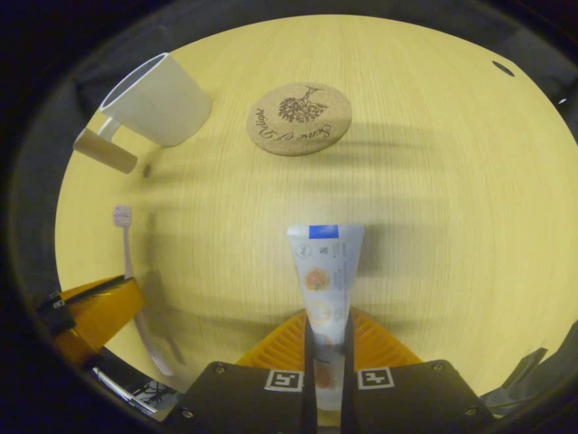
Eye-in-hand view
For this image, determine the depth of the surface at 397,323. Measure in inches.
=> That's 4.9 in.
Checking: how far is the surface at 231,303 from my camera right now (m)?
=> The depth is 0.155 m.
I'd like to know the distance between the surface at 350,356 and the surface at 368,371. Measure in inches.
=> Straight line: 0.8 in.
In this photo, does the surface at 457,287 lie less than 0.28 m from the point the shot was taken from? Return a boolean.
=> true
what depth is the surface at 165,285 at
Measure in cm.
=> I'd say 17.2 cm.
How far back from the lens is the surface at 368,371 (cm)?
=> 6.0 cm or so.
